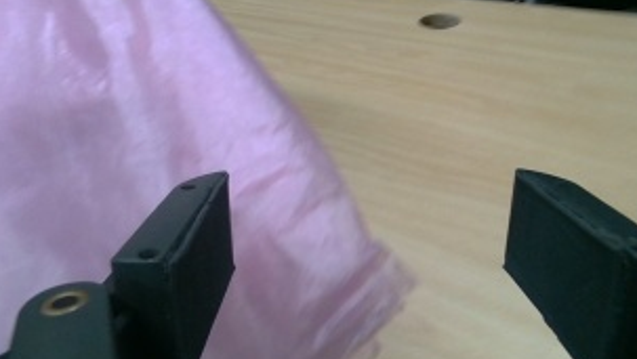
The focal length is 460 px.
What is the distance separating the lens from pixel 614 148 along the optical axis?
336 millimetres

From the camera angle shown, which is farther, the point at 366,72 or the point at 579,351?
the point at 366,72

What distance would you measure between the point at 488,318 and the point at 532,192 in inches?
7.04

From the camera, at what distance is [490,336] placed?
23.7 cm

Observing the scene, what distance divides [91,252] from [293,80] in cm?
33.2

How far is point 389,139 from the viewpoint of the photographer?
1.227ft

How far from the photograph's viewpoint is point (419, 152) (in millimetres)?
357

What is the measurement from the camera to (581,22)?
50.3cm

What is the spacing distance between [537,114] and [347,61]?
202 mm

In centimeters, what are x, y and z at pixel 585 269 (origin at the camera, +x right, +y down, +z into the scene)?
(4.3, 1.5, 7.2)

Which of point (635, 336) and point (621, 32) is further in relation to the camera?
point (621, 32)

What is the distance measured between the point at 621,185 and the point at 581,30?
0.857 ft

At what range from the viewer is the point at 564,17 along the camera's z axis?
1.698 ft

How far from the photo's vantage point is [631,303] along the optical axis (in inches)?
2.55

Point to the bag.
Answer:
[76,127]

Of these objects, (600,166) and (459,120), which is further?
(459,120)

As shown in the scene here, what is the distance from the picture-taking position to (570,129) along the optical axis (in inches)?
14.14

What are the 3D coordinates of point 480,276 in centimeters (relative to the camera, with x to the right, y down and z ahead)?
(9.5, 5.7, 26.5)
